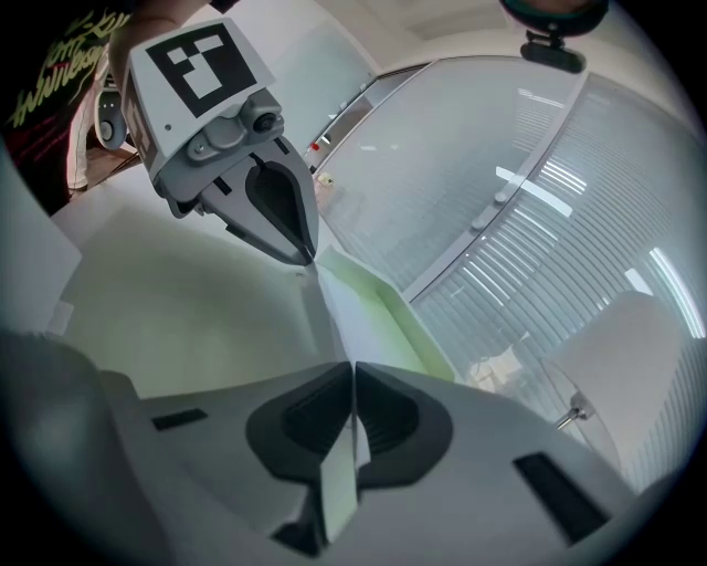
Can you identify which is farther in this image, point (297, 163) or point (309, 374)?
point (297, 163)

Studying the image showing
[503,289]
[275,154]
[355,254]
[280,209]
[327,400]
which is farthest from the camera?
[355,254]

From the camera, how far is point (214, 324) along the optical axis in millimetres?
116

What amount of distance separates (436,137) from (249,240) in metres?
0.725

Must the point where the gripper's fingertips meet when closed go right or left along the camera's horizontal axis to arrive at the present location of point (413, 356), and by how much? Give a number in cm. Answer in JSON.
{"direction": "right", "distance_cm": 12.7}

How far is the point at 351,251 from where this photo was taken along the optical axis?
612mm

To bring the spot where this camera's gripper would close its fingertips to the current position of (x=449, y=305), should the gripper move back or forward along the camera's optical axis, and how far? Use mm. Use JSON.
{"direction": "forward", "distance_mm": 256}

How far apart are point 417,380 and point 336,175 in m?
0.994

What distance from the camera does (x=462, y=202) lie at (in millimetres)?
381

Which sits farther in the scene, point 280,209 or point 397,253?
point 397,253

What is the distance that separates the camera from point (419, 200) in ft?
1.551

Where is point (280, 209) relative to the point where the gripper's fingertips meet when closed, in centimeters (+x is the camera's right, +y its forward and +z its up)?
(-5.9, 2.9, 11.8)

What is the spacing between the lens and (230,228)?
0.335ft

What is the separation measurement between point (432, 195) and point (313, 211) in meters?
0.454

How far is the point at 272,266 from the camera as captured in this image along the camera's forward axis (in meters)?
0.220

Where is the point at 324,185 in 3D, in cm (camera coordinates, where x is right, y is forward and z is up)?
(-12.0, 61.3, 39.2)

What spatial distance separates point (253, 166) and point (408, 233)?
450 millimetres

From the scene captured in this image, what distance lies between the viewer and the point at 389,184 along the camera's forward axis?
0.568 meters

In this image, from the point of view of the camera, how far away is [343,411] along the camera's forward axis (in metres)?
0.089

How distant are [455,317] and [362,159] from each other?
0.798 meters

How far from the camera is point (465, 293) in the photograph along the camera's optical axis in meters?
0.343

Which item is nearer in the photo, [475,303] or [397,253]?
[475,303]

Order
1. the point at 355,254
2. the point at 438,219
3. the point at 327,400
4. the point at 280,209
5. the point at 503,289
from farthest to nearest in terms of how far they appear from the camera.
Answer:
the point at 355,254 → the point at 438,219 → the point at 503,289 → the point at 280,209 → the point at 327,400

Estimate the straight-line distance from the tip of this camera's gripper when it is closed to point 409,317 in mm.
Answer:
271

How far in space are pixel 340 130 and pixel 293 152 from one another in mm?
1892

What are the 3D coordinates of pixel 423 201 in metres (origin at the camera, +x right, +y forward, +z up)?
(0.214, 0.462, 0.247)

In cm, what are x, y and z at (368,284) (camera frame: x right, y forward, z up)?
(3.1, 35.8, -0.5)
